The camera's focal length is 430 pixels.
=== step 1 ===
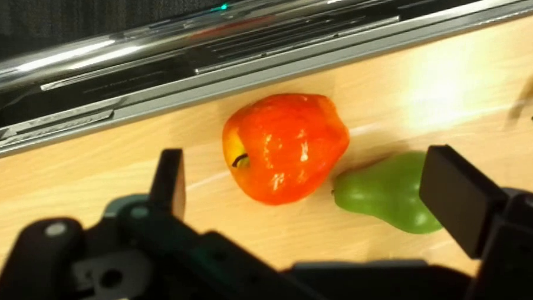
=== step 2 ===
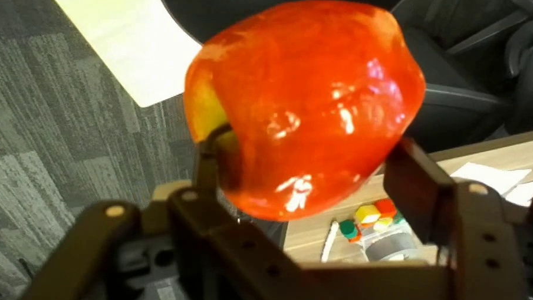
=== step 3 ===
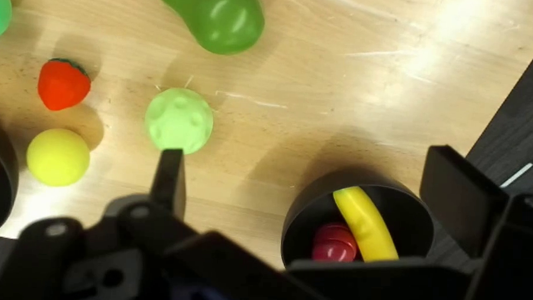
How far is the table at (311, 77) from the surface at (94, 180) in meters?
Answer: about 0.268 m
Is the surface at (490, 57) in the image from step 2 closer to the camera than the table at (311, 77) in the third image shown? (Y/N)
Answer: N
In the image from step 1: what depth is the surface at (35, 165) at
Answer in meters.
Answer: about 0.312 m
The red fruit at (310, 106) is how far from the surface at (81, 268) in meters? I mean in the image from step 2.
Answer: about 0.075 m
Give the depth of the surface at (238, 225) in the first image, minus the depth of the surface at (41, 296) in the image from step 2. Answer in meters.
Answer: 0.274 m
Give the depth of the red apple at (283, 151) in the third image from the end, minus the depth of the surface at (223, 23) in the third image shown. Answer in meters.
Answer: -0.075 m
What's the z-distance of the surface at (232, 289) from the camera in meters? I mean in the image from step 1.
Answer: about 0.077 m
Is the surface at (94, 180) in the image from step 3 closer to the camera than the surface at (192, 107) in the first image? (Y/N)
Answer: N
